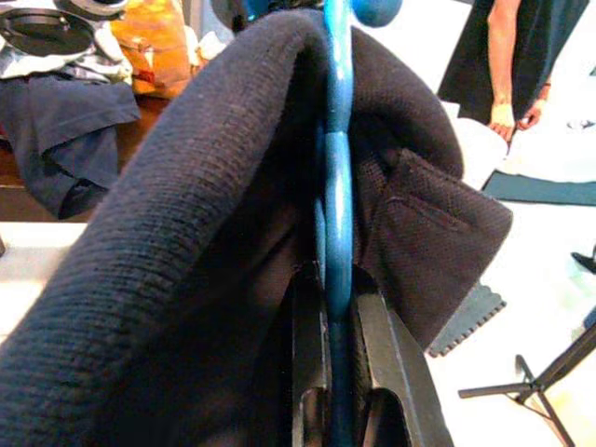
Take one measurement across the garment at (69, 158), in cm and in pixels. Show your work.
Physical span ≈ 20.5 cm
Opposite edges: (69, 80), (69, 216)
Span in pixels = 216 - 80 = 136 px
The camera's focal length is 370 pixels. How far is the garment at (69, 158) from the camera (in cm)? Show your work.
Depth = focal length × physical span / span in pixels = 370 × 20.5 / 136 = 55.8 cm
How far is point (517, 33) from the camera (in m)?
1.050
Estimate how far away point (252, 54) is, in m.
0.071
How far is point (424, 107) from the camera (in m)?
0.109
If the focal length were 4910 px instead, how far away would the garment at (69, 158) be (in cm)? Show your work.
Depth = focal length × physical span / span in pixels = 4910 × 20.5 / 136 = 740.1 cm
